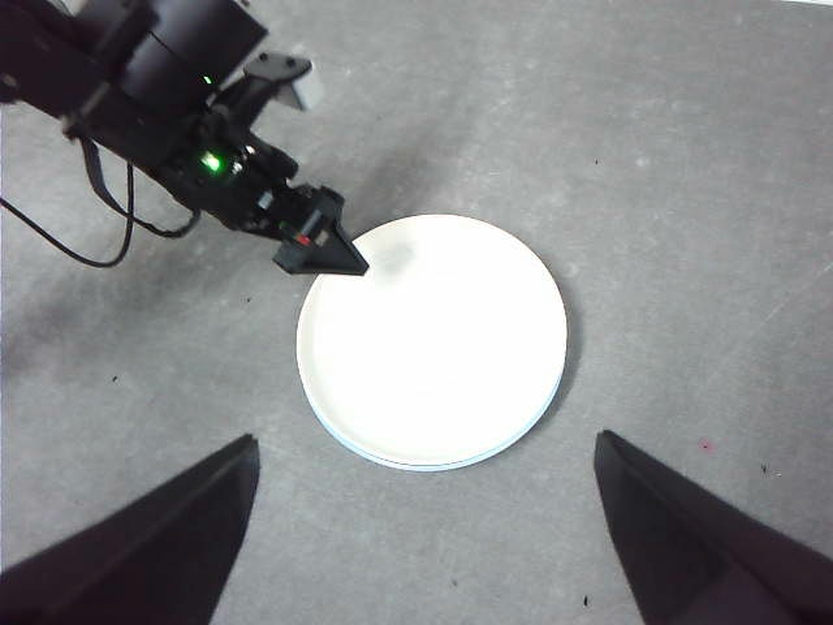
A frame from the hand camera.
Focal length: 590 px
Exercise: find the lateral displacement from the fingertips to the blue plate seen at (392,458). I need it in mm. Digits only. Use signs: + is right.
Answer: -24
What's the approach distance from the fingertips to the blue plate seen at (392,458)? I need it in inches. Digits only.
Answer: 9.2
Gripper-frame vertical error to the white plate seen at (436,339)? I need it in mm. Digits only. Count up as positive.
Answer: -116
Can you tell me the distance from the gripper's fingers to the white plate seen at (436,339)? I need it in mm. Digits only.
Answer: 340
